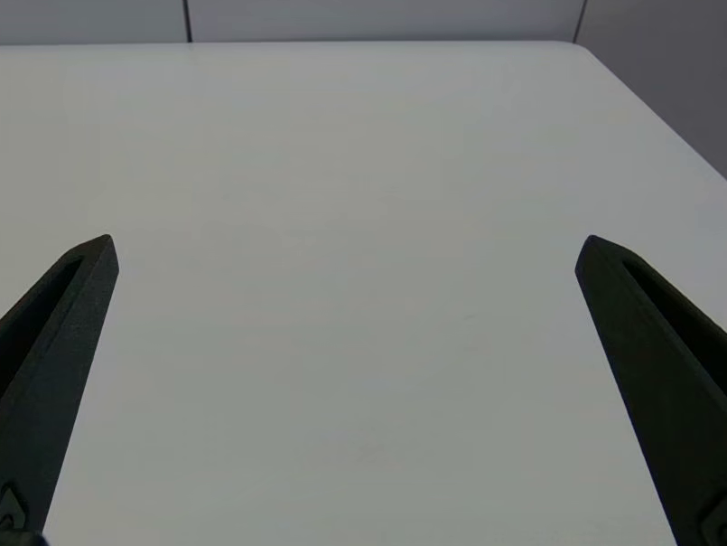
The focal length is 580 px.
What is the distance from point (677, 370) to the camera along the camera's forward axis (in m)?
0.100

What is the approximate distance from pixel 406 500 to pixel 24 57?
58.7 cm

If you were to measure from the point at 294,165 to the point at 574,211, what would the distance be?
20.0 centimetres

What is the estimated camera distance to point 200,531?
239 millimetres

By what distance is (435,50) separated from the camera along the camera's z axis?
62.1 cm

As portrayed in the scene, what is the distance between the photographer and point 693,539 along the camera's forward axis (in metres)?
0.097

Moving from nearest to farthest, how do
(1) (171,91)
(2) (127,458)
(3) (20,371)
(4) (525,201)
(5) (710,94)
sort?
1. (3) (20,371)
2. (2) (127,458)
3. (4) (525,201)
4. (1) (171,91)
5. (5) (710,94)

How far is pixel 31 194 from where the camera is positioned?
0.396 metres

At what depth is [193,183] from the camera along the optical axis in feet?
1.373

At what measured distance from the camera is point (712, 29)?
0.642 m

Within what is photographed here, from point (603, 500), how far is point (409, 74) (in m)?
0.426

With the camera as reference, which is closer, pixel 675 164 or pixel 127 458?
pixel 127 458

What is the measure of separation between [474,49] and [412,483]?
49.9cm

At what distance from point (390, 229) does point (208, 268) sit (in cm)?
12.3

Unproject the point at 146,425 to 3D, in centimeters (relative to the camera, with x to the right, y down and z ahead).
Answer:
(-10.5, 7.4, 27.0)

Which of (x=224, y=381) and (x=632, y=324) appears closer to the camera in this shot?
(x=632, y=324)

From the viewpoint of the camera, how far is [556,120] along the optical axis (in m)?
0.514

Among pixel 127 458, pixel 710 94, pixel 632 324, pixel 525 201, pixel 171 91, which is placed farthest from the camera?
pixel 710 94

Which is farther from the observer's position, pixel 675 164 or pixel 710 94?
pixel 710 94

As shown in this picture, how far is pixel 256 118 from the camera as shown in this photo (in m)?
0.494

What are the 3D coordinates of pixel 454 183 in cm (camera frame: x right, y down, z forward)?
(6.4, -6.4, 43.4)

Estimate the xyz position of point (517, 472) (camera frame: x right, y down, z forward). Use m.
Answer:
(0.068, 0.089, 0.270)

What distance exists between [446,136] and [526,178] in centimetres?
7.8
